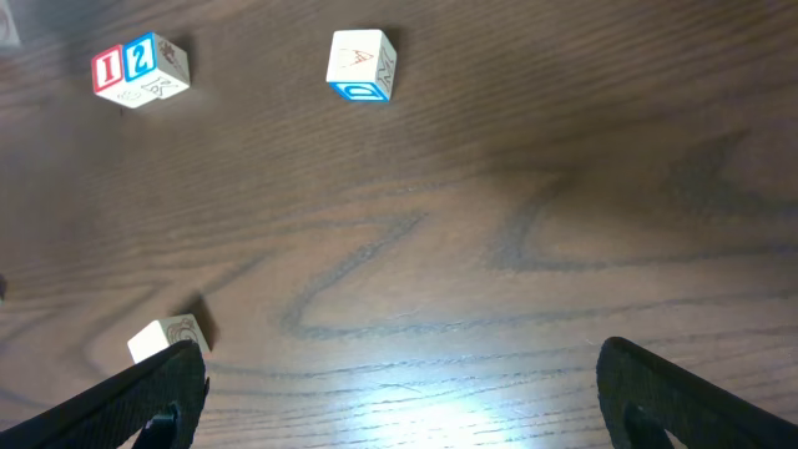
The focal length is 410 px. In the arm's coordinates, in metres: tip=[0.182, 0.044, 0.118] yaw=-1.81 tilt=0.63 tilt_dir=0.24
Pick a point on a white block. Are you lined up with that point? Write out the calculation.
White block: at (362, 67)
Where the gripper would land, going straight down: (474, 315)
Gap right in the picture ≈ -0.055 m
Gap up in the picture ≈ 0.135 m
Picture right, in the arm's axes = (cos(yaw), sin(yaw)) = (cos(-1.81), sin(-1.81)) = (-0.237, -0.972)
Picture up, in the arm's axes = (-sin(yaw), cos(yaw)) = (0.972, -0.237)
Move = gap right × picture right + gap up × picture up = -0.055 × (-0.237, -0.972) + 0.135 × (0.972, -0.237) = (0.144, 0.021) m
New position = tip + move = (0.182, 0.044) + (0.144, 0.021) = (0.326, 0.065) m
Distance to move = √(0.144² + 0.021²) = 0.146 m
Lined up (within 0.02 m)? 0.146 ≥ 0.02, so no
